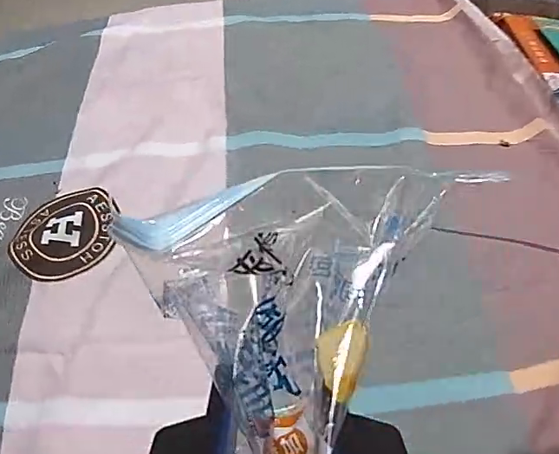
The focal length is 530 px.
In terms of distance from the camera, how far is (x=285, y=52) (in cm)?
49.1

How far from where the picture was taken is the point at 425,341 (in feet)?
0.95

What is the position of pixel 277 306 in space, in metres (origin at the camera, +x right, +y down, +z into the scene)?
(0.000, 0.016, 0.106)

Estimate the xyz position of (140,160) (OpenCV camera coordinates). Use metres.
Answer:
(-0.105, -0.050, 0.392)

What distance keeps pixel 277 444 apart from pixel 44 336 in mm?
246

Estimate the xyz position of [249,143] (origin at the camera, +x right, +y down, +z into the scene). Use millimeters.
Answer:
(-23, -63, 401)

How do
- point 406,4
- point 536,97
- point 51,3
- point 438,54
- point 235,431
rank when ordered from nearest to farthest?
point 235,431 < point 536,97 < point 438,54 < point 406,4 < point 51,3

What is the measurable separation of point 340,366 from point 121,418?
0.666 ft

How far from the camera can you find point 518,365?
0.28 m

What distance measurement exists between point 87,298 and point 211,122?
0.585 ft

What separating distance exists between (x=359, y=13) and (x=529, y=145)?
254mm

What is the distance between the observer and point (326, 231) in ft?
0.38

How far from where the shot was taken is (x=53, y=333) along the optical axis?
0.969ft

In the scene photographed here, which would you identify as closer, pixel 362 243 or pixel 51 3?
pixel 362 243

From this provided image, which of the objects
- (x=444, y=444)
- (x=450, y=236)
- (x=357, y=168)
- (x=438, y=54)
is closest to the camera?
(x=444, y=444)

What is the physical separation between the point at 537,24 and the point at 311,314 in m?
0.53

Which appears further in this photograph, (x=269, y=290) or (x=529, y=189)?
(x=529, y=189)

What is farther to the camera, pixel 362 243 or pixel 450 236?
pixel 450 236

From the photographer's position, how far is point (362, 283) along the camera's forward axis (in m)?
0.11

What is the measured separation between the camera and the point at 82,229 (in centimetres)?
34.9

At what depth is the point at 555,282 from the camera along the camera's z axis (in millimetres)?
312

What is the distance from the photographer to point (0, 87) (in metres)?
0.47

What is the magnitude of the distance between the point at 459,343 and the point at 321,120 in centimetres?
21.2
